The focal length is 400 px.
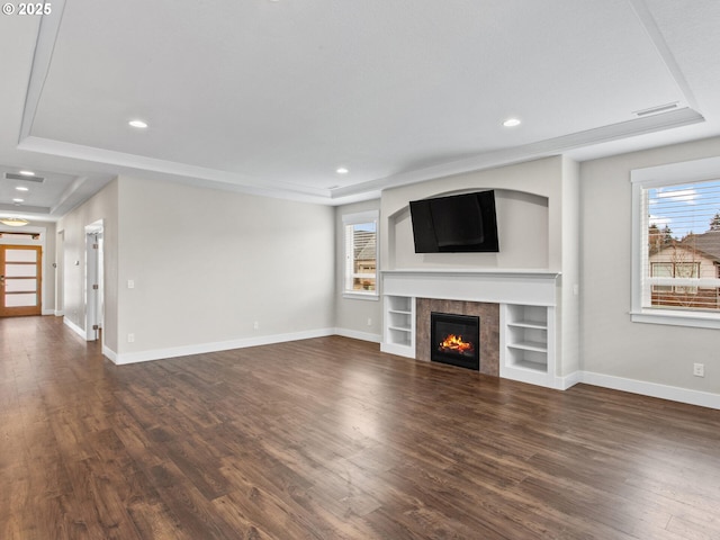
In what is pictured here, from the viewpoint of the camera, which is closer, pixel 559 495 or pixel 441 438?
pixel 559 495

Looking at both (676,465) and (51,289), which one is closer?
(676,465)

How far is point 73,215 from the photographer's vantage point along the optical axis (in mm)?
8703

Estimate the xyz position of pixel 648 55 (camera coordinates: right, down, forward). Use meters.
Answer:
(1.89, -1.40, 2.60)

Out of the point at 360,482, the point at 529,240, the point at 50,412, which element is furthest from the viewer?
the point at 529,240

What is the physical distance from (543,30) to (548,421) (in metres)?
3.04

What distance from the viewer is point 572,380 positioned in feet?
15.1

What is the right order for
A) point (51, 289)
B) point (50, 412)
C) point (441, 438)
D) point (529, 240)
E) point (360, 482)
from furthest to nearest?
point (51, 289)
point (529, 240)
point (50, 412)
point (441, 438)
point (360, 482)

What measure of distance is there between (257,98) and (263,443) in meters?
2.78

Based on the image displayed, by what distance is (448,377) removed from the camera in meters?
4.96

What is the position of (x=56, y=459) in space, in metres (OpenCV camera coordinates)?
(-2.14, 1.34, 2.80)

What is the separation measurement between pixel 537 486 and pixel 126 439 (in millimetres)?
3007

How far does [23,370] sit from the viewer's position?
522 cm

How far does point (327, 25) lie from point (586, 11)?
1.43 metres

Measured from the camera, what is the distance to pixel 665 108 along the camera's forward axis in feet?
11.3

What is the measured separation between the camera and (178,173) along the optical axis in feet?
17.8

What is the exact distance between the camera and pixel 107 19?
2.26 meters

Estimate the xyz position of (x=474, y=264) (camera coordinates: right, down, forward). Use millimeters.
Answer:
(1563, -69, 5441)

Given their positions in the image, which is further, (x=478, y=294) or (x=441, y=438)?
(x=478, y=294)

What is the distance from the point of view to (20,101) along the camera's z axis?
315 centimetres

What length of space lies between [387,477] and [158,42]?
10.2 feet

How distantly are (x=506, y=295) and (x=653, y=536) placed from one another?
3.11 meters

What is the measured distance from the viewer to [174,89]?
123 inches
